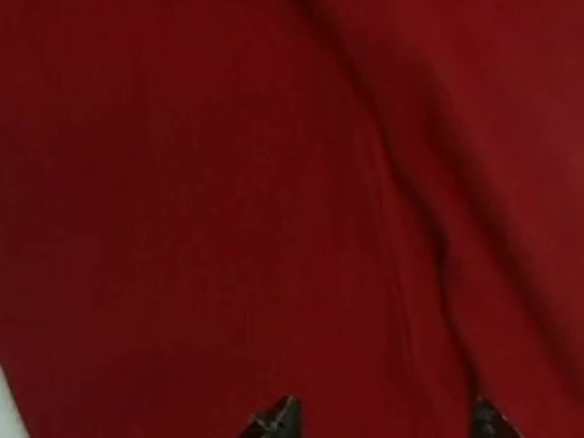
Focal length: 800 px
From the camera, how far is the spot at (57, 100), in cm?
22.5 cm

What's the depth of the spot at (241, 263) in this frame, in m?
0.245 m

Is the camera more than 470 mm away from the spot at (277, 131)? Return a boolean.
false

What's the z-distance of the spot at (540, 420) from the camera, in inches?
11.5 in

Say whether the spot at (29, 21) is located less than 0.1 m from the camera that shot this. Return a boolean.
false

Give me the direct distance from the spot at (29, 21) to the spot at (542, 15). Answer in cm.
16.4 cm

